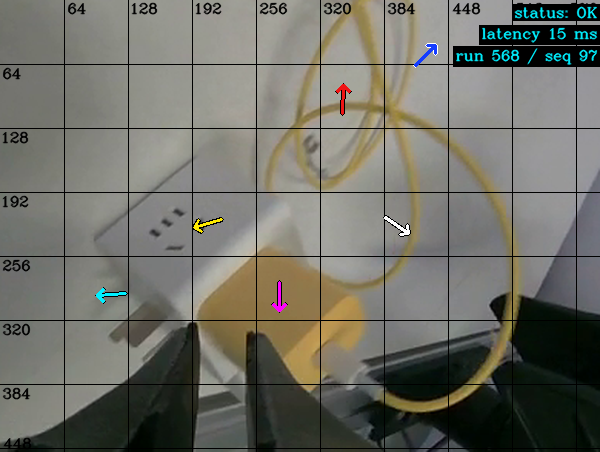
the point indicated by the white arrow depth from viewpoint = 44.0 cm.
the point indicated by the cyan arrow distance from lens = 25.5 cm.
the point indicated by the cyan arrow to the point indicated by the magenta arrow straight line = 9.6 cm.
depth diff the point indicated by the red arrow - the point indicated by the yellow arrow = 9.0 cm.
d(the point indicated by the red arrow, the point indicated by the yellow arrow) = 13.1 cm.
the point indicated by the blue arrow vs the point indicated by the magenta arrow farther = The point indicated by the blue arrow.
